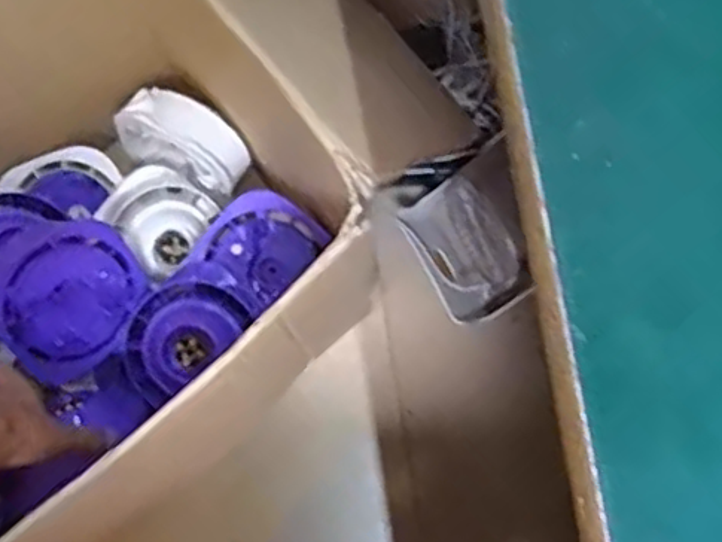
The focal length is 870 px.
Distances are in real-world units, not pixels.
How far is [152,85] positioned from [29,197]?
0.171 metres

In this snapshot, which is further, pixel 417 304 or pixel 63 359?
pixel 417 304

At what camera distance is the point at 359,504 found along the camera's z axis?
962 mm

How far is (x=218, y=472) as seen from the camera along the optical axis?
0.962 m

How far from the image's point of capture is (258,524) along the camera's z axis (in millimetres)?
959

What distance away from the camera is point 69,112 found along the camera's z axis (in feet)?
3.018

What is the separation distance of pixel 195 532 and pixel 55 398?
23.0 cm

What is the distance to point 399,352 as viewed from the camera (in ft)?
3.264

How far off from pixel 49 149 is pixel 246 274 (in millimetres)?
261

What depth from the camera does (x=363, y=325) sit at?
1001 mm

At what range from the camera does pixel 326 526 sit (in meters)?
0.957

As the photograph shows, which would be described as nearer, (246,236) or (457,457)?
(246,236)

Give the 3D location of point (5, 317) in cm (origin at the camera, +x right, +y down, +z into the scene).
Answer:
(-32.8, 4.4, 81.3)

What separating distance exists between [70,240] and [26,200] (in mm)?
117

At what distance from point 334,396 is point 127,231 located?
0.289 m

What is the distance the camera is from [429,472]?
3.201ft

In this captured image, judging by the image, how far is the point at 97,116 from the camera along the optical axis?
37.32 inches

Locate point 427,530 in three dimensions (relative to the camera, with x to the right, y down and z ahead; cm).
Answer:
(7.5, 29.1, 96.2)

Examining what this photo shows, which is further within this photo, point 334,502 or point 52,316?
point 334,502

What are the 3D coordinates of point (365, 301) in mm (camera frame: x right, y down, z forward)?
(5, 35, 1004)

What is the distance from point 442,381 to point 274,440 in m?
0.201
